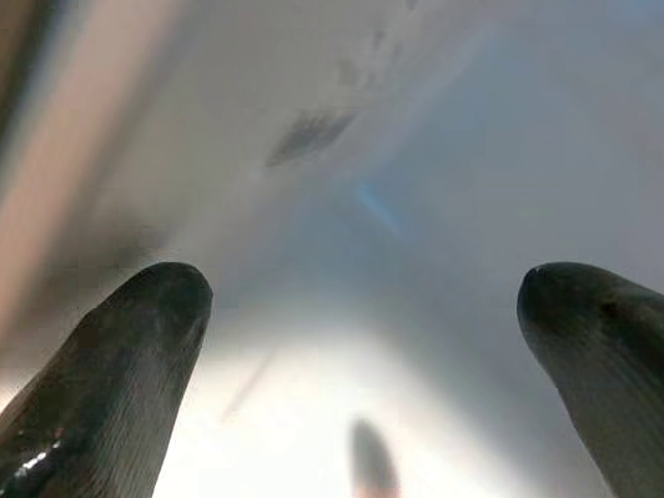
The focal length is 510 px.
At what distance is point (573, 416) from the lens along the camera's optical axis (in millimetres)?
84

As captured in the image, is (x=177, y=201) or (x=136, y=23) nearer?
(x=136, y=23)

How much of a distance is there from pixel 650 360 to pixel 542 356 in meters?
0.03

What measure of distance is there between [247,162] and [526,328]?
62mm

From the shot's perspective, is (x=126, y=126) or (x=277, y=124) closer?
(x=126, y=126)

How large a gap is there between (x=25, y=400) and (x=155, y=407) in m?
0.02

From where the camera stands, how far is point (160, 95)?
63 millimetres

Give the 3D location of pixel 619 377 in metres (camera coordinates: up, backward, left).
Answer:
(-0.018, -0.071, -0.040)

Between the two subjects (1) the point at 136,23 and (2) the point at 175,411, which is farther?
(2) the point at 175,411

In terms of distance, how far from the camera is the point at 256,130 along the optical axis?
0.09 meters

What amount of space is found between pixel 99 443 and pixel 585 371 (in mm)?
70

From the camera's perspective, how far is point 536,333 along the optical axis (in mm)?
94

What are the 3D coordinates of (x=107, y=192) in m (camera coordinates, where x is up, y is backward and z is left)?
(0.008, -0.068, 0.031)

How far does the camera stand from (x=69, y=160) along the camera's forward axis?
63 millimetres

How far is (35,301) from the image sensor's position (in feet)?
0.24

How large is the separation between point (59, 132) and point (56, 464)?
0.04 metres

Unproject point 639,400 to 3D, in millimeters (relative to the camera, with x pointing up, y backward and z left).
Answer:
(-20, -67, -41)

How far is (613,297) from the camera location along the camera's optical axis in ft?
0.25

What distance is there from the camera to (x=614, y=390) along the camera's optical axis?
0.237 ft

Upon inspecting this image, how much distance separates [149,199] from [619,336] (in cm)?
7.1

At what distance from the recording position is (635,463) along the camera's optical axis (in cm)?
7.0
